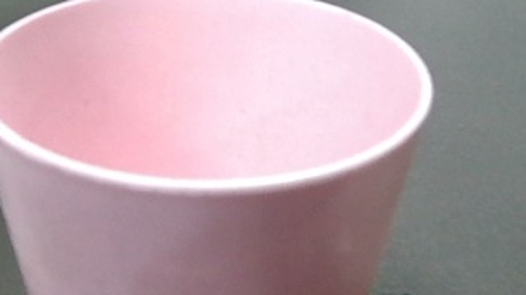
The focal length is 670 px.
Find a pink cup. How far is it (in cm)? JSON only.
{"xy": [199, 145], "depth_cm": 15.3}
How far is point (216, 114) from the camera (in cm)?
15.1
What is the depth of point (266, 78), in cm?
14.5
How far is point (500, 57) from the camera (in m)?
0.332
